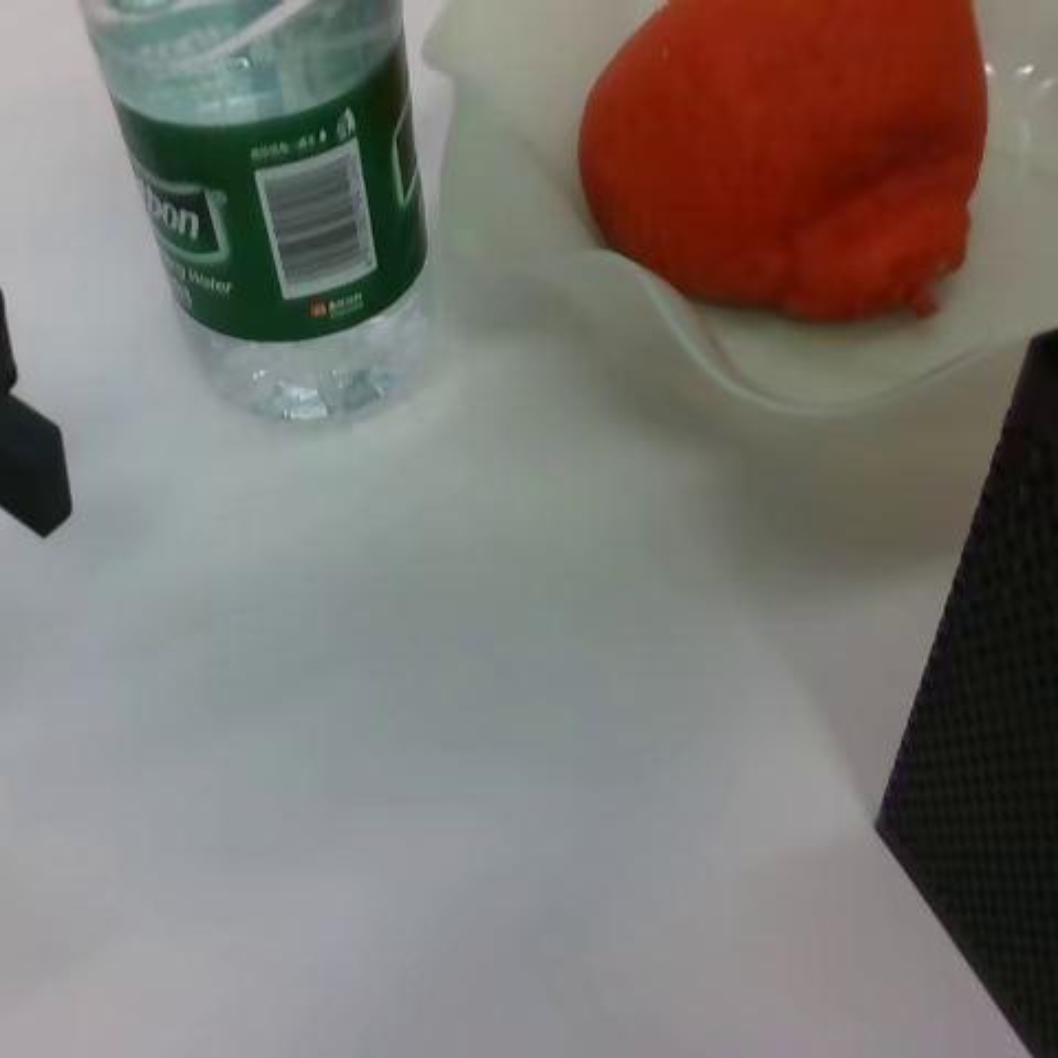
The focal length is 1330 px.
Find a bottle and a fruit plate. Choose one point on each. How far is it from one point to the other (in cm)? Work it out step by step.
Bottle: at (261, 109), depth ≈ 24.6 cm
Fruit plate: at (521, 60), depth ≈ 31.4 cm
Difference in the image plane ≈ 6.4 cm
Depth difference = 31.4 - 24.6 = 6.8 cm
Distance = √(difference in the image plane² + depth difference²) = √(6.4² + 6.8²) = 9.3 cm
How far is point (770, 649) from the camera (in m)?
0.255
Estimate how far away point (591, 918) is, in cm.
22.5
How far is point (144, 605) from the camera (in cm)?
28.2
